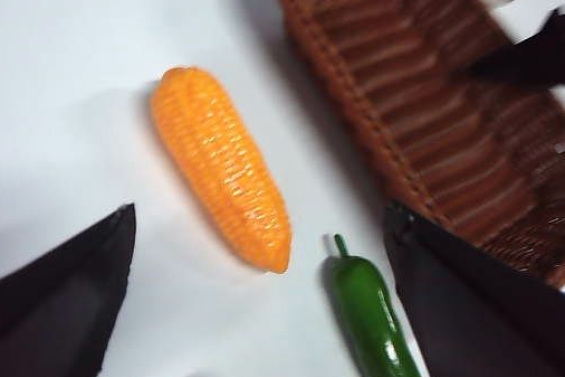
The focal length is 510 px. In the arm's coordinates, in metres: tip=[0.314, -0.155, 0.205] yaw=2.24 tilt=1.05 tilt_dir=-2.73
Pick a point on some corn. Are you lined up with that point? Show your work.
Corn: pixel (220, 161)
Where the gripper would land if it went straight down: (117, 374)
Gap right in the picture ≈ 0.030 m
Gap up in the picture ≈ 0.101 m
Picture right, in the arm's axes = (cos(yaw), sin(yaw)) = (cos(2.24), sin(2.24)) = (-0.620, 0.784)
Picture up, in the arm's axes = (-sin(yaw), cos(yaw)) = (-0.784, -0.620)
Move = gap right · picture right + gap up · picture up = 0.030 · (-0.620, 0.784) + 0.101 · (-0.784, -0.620) = (-0.098, -0.039) m
Target = tip + move = (0.314, -0.155) + (-0.098, -0.039) = (0.216, -0.194) m
Length of the move = √((-0.098)² + (-0.039)²) = 0.105 m
Lined up (within 0.02 m)? 0.105 ≥ 0.02, so no
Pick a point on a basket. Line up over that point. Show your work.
Basket: pixel (421, 105)
Where the gripper would land if it went straight down: (117, 374)
Gap right in the picture ≈ 0.217 m
Gap up in the picture ≈ 0.218 m
Picture right, in the arm's axes = (cos(yaw), sin(yaw)) = (cos(2.24), sin(2.24)) = (-0.620, 0.784)
Picture up, in the arm's axes = (-sin(yaw), cos(yaw)) = (-0.784, -0.620)
Move = gap right · picture right + gap up · picture up = 0.217 · (-0.620, 0.784) + 0.218 · (-0.784, -0.620) = (-0.305, 0.035) m
Target = tip + move = (0.314, -0.155) + (-0.305, 0.035) = (0.009, -0.120) m
Length of the move = √((-0.305)² + 0.035²) = 0.307 m
Lined up before moving (within 0.02 m)? 0.307 ≥ 0.02, so no
